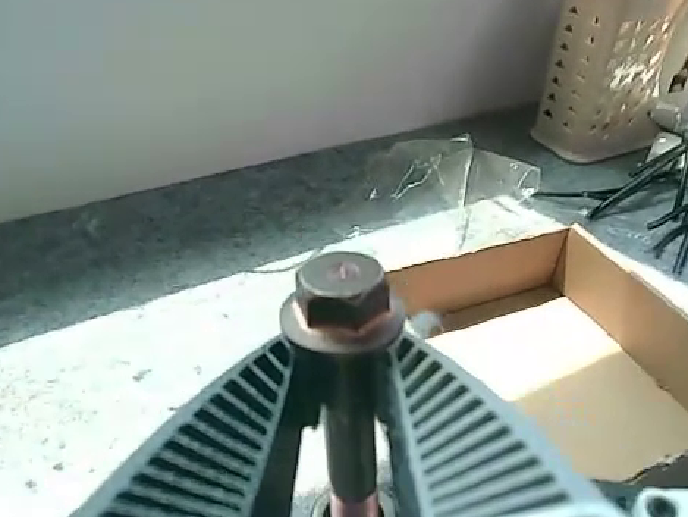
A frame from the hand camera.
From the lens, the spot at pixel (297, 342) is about 115 mm away.
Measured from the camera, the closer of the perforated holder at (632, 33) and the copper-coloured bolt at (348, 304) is the copper-coloured bolt.
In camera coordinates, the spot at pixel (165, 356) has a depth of 370 mm.
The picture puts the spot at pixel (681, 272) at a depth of 467 mm.
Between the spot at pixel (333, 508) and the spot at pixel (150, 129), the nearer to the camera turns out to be the spot at pixel (333, 508).
